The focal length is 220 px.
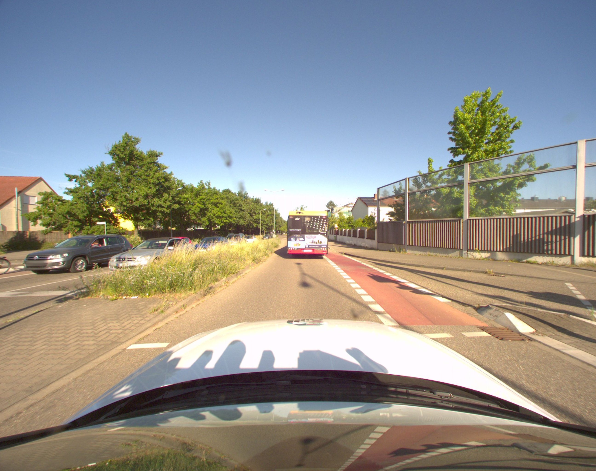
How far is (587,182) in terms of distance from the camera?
946cm

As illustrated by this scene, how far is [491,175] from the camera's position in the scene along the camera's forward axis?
13.8 meters

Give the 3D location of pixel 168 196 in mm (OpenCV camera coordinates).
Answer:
(-17514, -4852, 29324)

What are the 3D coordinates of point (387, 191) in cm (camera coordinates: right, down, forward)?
(723, -356, 1887)

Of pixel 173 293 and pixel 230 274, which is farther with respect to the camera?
pixel 230 274

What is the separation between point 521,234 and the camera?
35.7 feet

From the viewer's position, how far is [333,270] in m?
9.91

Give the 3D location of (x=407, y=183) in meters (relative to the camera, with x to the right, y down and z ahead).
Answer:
(7.63, -3.64, 16.18)

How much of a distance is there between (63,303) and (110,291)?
3.71 feet

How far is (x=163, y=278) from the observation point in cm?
551

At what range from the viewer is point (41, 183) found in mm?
36946

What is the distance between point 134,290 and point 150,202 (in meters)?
26.1

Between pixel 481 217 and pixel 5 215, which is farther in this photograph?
pixel 5 215

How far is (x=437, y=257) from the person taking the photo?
1347cm

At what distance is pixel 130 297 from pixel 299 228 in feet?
30.4

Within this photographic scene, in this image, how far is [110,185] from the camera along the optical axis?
83.3 ft

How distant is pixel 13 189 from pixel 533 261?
199 ft

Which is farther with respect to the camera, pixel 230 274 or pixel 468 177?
pixel 468 177

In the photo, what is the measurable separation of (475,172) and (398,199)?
5.43 meters

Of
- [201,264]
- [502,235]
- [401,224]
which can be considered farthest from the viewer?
[401,224]

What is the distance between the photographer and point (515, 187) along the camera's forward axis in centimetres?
1279

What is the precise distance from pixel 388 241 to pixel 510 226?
7919 millimetres

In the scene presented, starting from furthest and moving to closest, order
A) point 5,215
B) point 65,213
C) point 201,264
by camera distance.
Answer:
point 5,215, point 65,213, point 201,264
